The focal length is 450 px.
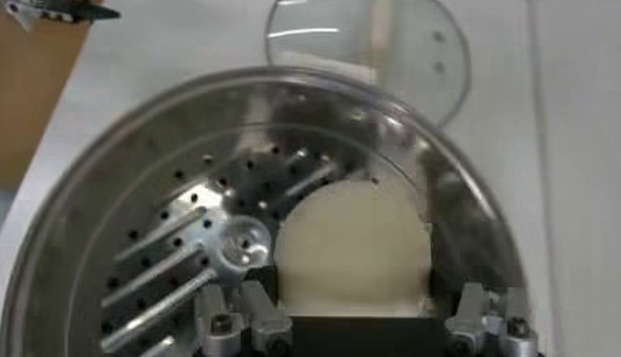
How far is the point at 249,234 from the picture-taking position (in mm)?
337

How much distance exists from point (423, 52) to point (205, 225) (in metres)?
0.412

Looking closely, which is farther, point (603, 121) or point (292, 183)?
point (603, 121)

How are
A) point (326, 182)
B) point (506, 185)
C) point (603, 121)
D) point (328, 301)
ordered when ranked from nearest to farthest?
point (328, 301) → point (326, 182) → point (603, 121) → point (506, 185)

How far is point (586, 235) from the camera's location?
47.3cm

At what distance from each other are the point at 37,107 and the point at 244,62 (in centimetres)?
103.6

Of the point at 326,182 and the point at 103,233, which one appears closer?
the point at 103,233

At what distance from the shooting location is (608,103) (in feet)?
1.549

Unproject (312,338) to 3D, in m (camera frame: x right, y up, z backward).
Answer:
(0.001, -0.054, -0.152)

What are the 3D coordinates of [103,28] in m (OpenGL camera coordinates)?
(-0.259, 0.188, -0.567)

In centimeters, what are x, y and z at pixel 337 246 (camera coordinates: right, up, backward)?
(1.3, -3.3, -21.6)

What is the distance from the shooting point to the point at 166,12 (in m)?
0.586

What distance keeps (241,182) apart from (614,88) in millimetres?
414

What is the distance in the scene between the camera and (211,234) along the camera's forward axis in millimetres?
335

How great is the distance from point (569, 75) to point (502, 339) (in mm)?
522

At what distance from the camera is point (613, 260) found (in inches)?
16.80

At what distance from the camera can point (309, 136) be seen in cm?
36.1

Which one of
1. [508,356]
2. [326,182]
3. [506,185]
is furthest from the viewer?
[506,185]

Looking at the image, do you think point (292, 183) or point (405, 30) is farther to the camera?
point (405, 30)

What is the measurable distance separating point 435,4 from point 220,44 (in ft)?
1.044

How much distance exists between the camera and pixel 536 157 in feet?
1.881

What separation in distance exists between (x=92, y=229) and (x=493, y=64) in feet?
1.807

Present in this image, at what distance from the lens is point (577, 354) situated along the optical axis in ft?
1.468
